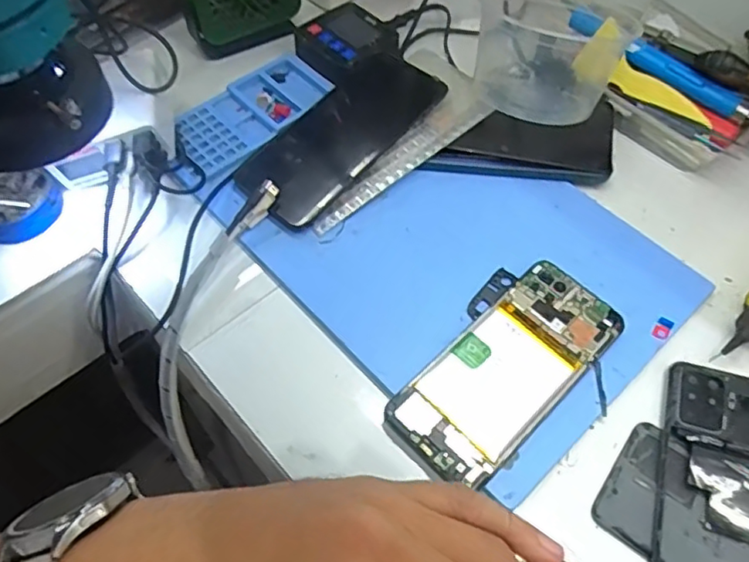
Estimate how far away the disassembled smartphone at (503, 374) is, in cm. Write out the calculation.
Opposite edges: (416, 462), (589, 290)
True size parallel to the image plane: about 15.0 cm
Size in pixels = sqrt((589 - 416)^2 + (462 - 290)^2) = 244 px
Focal length: about 600 px
Depth = focal length * true size / size in pixels = 600 * 15.0 / 244 = 36.9 cm
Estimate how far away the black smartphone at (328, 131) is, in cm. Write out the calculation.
Opposite edges: (270, 213), (422, 70)
True size parallel to the image plane: about 16.1 cm
Size in pixels = sqrt((422 - 270)^2 + (213 - 70)^2) = 209 px
Depth = focal length * true size / size in pixels = 600 * 16.1 / 209 = 46.2 cm
